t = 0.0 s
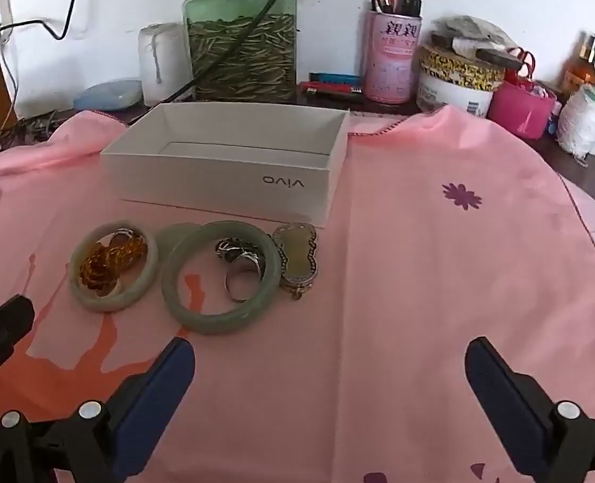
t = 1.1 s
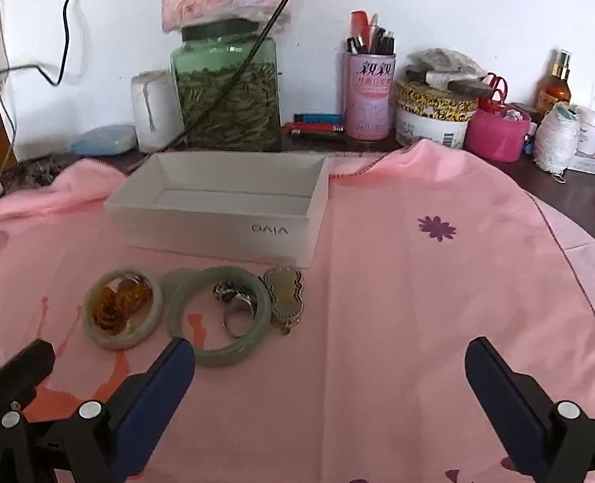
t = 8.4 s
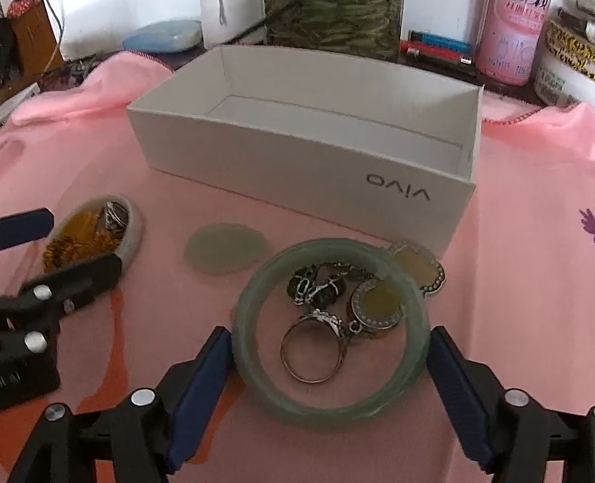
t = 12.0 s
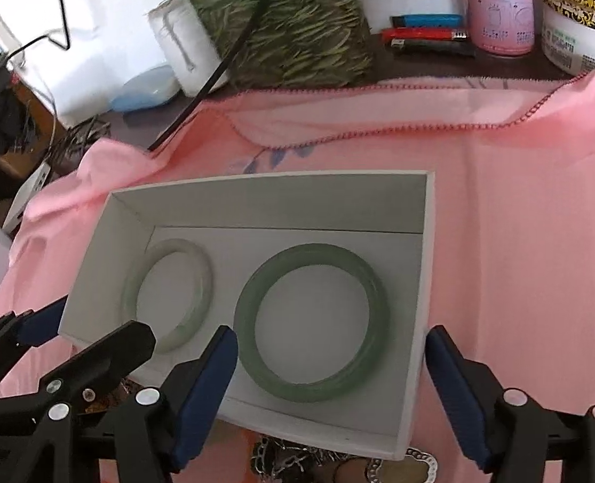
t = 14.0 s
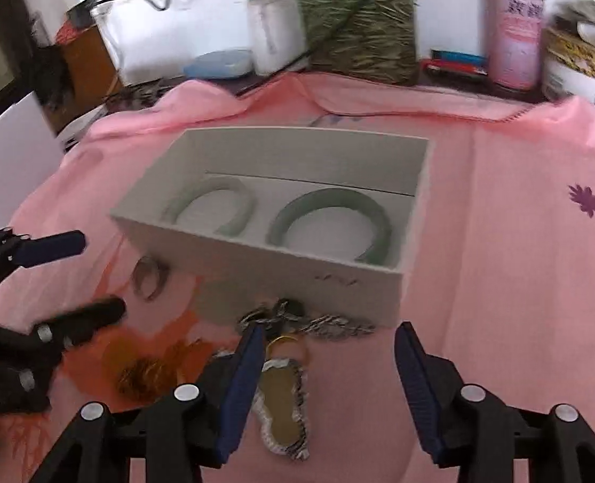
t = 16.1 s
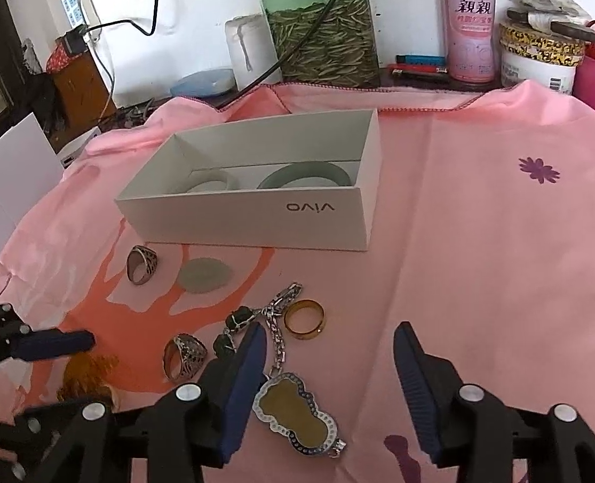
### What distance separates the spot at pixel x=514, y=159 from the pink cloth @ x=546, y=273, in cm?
11.3

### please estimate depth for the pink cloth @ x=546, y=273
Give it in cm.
14.1

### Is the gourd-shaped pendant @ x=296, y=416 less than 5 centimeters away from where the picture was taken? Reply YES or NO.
NO.

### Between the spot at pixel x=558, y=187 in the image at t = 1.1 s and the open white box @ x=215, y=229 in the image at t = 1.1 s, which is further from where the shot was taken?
spot at pixel x=558, y=187 in the image at t = 1.1 s

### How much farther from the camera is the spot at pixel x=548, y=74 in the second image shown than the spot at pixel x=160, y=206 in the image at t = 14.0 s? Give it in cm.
11.9

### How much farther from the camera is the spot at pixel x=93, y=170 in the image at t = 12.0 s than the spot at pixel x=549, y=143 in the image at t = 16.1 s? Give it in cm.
4.0

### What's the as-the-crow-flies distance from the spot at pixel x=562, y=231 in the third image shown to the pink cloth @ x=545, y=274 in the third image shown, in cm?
3.8

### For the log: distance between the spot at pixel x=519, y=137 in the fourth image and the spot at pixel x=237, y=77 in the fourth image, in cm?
19.5

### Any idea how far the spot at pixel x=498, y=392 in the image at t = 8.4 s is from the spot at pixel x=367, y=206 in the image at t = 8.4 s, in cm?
9.0

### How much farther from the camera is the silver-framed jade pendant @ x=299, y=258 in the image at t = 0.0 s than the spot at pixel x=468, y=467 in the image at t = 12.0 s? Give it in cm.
10.5

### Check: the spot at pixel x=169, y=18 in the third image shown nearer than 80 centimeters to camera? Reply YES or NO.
YES.

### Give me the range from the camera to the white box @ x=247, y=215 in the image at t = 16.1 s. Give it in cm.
19.2

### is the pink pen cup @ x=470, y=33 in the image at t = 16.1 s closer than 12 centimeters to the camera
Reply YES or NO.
NO.

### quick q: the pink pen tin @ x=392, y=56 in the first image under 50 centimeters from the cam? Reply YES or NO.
YES.

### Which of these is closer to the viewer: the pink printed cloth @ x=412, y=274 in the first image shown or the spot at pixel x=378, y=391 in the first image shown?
spot at pixel x=378, y=391 in the first image shown

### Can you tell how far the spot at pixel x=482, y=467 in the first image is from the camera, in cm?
10.5

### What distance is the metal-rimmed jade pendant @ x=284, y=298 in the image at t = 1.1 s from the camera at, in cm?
21.2

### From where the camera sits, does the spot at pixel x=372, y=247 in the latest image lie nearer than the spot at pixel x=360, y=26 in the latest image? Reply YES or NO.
YES.

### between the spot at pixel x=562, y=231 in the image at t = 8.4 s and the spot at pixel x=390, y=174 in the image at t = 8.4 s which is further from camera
spot at pixel x=562, y=231 in the image at t = 8.4 s

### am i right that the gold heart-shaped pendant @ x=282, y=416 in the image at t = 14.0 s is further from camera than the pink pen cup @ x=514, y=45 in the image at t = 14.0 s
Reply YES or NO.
NO.

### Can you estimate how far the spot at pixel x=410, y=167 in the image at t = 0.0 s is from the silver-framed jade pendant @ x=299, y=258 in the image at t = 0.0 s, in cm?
13.9

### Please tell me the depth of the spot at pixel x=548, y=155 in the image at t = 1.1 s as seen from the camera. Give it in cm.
34.1

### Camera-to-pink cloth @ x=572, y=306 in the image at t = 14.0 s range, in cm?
12.5

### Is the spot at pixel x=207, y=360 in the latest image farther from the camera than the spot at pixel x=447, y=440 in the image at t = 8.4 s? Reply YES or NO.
YES.

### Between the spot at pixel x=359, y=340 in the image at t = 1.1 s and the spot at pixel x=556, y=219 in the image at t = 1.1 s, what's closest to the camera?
spot at pixel x=359, y=340 in the image at t = 1.1 s

